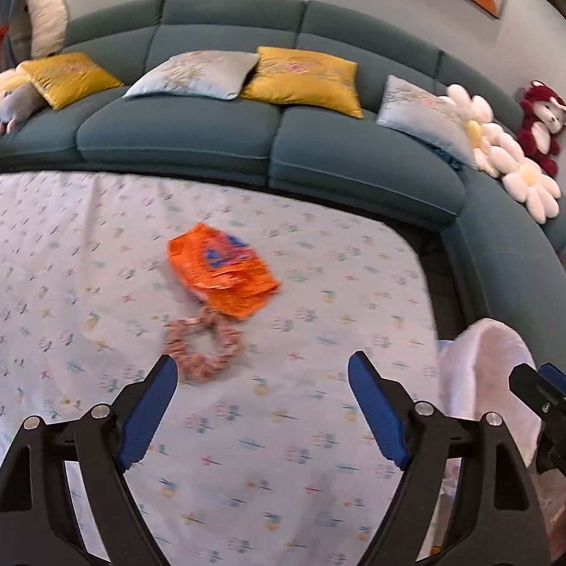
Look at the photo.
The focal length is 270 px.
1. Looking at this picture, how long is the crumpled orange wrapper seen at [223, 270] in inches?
5.0
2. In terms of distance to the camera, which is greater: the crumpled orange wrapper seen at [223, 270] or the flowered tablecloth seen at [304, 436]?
crumpled orange wrapper
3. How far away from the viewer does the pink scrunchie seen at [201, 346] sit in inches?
10.2
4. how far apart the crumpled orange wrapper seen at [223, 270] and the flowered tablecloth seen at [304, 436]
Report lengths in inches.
7.3
